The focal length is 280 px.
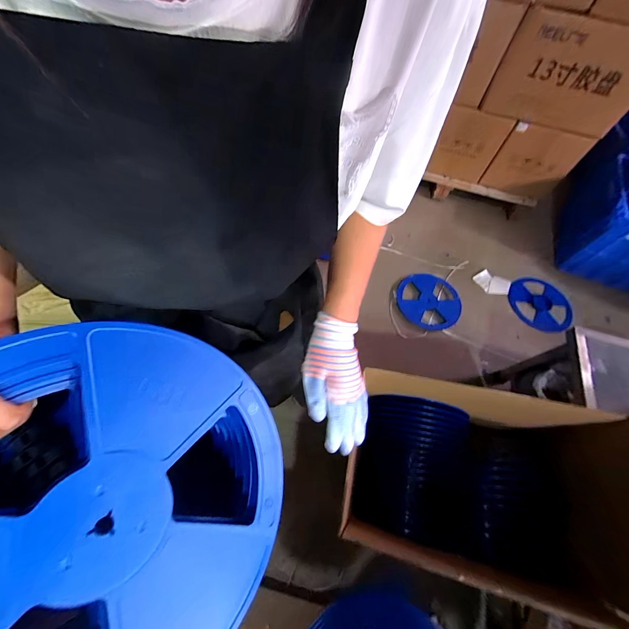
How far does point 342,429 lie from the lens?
14.24 inches

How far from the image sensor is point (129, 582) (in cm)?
23.2

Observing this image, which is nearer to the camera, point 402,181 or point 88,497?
point 88,497

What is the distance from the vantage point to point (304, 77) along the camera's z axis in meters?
0.165

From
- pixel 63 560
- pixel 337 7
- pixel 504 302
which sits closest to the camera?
pixel 337 7

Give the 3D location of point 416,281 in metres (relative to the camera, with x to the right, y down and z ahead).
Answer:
(0.521, -0.171, 1.449)

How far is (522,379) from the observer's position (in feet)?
3.578

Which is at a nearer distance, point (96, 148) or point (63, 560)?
point (96, 148)

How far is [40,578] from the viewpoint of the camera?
7.99 inches

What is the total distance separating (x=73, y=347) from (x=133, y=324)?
47 millimetres

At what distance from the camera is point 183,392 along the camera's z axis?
28.3 cm

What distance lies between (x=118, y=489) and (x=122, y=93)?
0.930ft

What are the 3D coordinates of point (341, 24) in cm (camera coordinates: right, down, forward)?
(1.4, -15.4, 15.0)

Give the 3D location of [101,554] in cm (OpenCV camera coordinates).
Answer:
(-16.8, 19.0, 22.4)

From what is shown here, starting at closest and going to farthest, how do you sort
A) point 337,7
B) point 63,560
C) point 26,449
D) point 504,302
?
point 337,7, point 63,560, point 26,449, point 504,302

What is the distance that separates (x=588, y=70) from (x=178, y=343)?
5.986ft

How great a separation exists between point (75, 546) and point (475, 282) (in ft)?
5.765

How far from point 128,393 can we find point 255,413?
0.127 metres

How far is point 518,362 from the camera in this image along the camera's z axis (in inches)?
47.86

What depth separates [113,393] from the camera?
251 millimetres

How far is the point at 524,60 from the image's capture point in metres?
1.206

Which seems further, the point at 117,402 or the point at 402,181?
the point at 402,181

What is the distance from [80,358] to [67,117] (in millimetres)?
184
